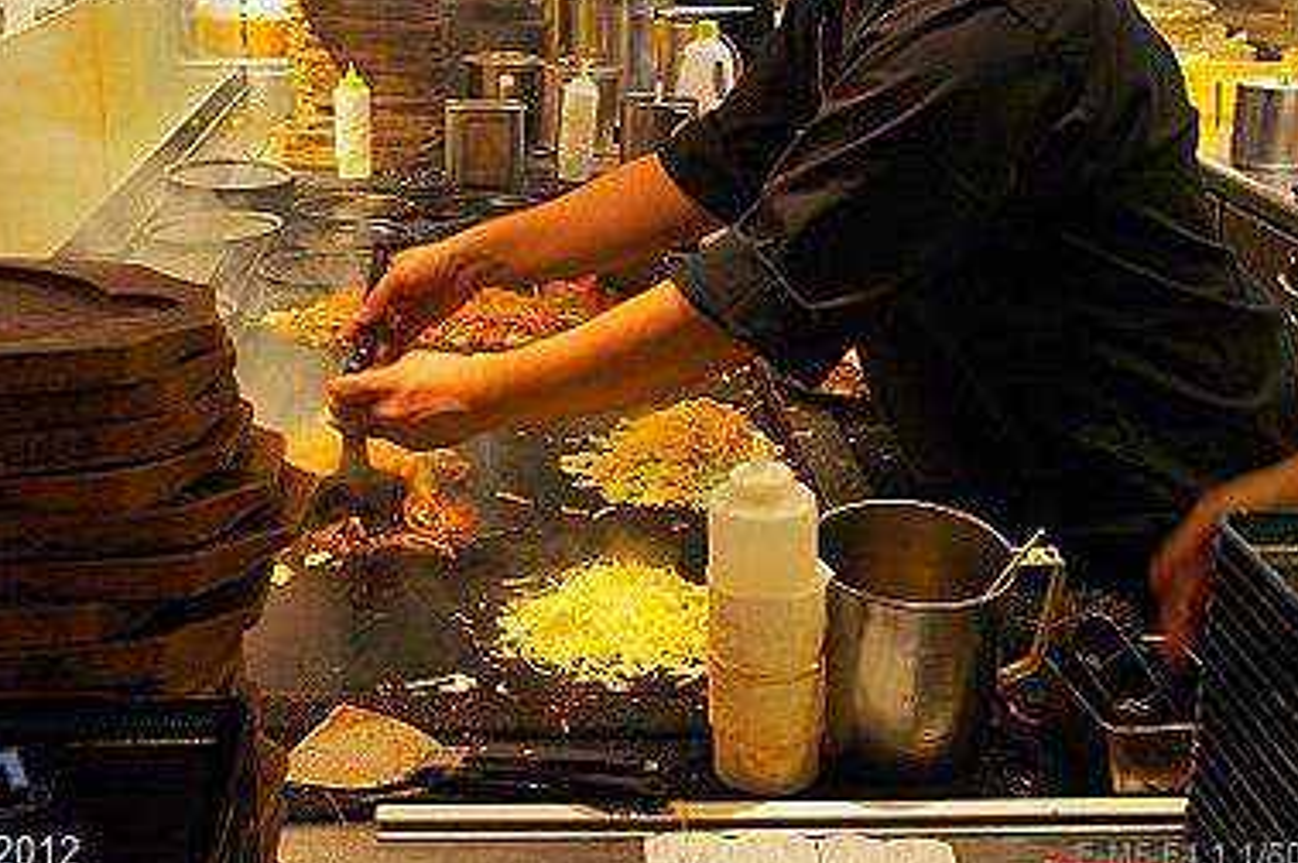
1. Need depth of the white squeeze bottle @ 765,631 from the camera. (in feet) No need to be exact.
Approximately 5 ft.
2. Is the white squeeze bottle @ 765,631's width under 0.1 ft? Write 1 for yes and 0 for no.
0
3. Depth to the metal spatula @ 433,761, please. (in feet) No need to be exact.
5 ft from the camera.
